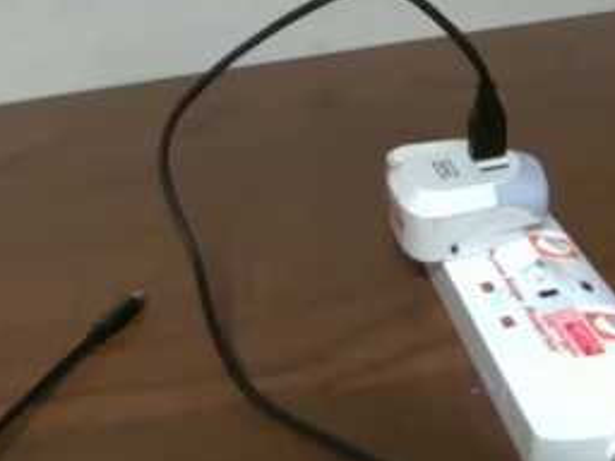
Could you work out the distance between the spot at (287,54) and the spot at (572,337), in metres?
Answer:
0.381
Quick one: depth of the spot at (594,253), in metres?
Answer:
0.393
What depth does the camera see the spot at (515,306) at, in metres?
Answer:
0.329
Depth to the spot at (287,54), please. In metres, please.
Answer:
0.621
What distance is the spot at (130,44) from the camera at, in metres?
Answer:
0.590
For this image, is the camera closer to the spot at (428,68) or not, when compared with the spot at (572,337)? (Y/N)
Answer:
N
For this image, determine the depth of the spot at (498,382). In metres, please.
Answer:
0.309
